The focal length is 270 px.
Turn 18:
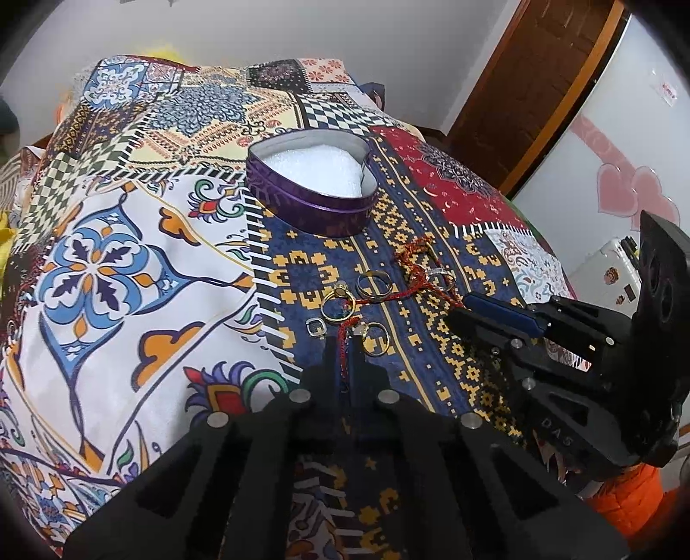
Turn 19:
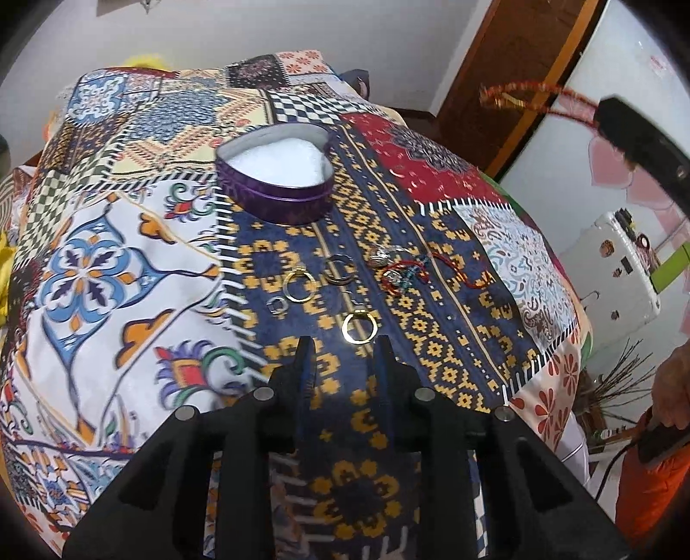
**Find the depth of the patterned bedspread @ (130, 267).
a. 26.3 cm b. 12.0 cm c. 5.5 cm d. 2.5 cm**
b.

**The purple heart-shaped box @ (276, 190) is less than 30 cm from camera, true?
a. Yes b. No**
a.

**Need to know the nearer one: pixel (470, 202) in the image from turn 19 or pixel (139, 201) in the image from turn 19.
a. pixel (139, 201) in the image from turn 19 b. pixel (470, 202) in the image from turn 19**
a.

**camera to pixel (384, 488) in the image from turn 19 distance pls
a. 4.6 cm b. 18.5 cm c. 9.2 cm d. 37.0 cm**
c.

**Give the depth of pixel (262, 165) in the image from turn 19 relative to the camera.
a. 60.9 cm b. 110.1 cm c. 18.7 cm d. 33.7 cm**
c.

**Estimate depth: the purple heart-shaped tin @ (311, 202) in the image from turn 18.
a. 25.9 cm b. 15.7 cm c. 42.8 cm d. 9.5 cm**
b.

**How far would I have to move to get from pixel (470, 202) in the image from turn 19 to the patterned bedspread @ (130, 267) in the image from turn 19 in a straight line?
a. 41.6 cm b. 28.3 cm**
b.

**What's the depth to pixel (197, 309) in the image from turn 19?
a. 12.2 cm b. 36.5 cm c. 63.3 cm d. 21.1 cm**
a.

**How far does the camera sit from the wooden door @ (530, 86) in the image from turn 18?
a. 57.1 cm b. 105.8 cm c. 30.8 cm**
b.

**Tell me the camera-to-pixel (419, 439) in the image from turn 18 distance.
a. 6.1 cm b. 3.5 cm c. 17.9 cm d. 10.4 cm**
a.

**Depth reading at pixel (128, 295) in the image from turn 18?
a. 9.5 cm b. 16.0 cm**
a.

